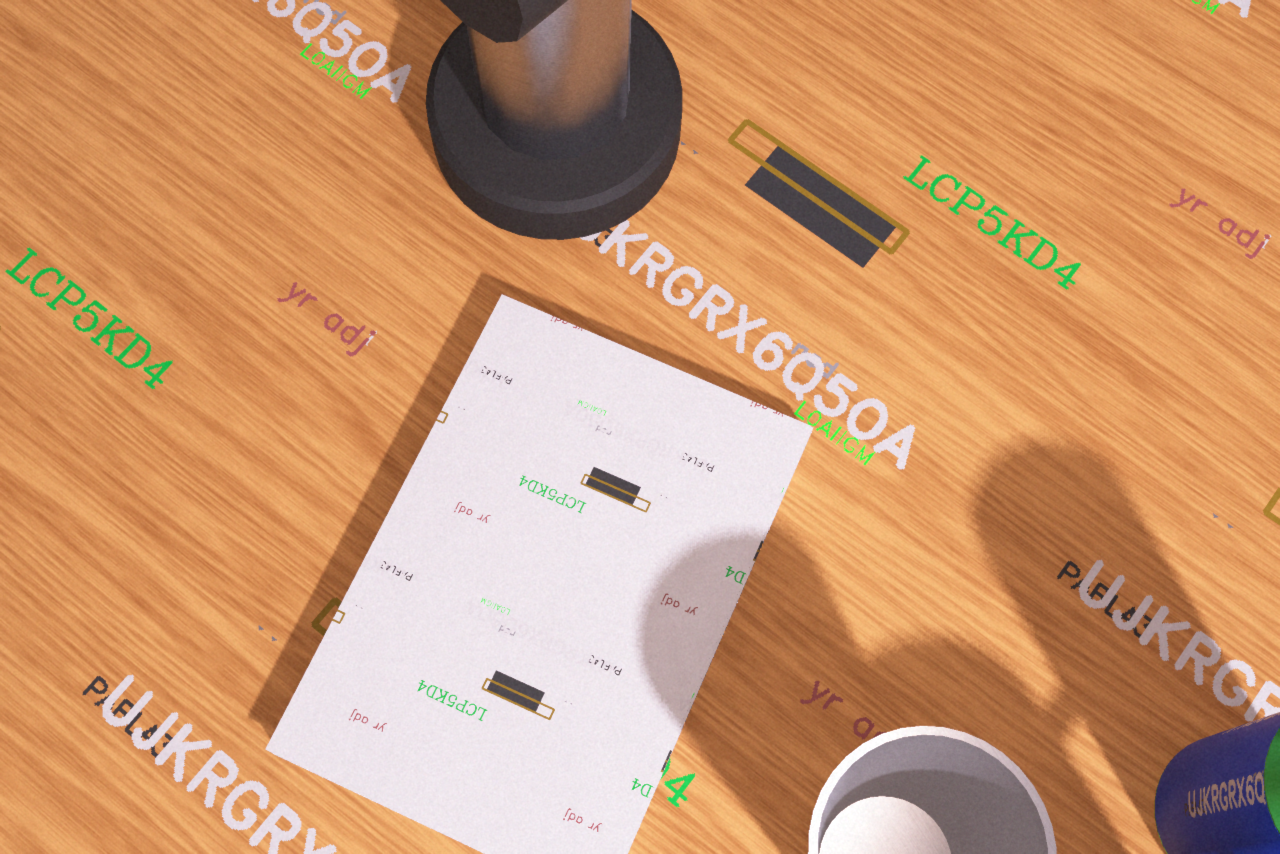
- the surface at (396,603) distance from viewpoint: 25.5 in
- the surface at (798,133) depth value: 29.1 in
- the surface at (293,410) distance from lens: 27.2 in
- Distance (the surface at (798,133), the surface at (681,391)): 5.8 in
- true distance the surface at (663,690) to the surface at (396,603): 4.6 in
